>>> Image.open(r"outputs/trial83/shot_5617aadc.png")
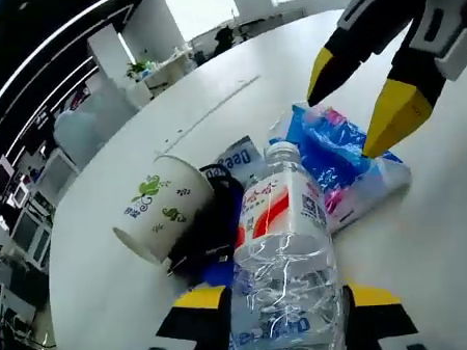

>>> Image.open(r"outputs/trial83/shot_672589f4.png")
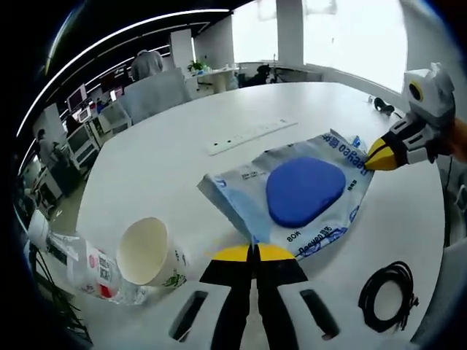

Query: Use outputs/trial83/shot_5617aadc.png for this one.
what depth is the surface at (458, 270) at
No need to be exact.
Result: It's 8 centimetres away.
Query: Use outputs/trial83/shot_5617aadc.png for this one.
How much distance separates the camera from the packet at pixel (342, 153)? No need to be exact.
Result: Roughly 16 centimetres from the viewpoint.
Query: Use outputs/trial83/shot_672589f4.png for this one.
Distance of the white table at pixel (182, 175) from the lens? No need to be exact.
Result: 30 centimetres.
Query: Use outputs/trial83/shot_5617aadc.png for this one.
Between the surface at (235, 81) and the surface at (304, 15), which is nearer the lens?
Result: The surface at (235, 81) is closer.
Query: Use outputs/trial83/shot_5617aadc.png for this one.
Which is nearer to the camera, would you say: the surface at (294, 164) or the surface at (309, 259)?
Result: Should be the surface at (309, 259).
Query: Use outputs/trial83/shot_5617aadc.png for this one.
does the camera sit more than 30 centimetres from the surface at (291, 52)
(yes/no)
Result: Yes.
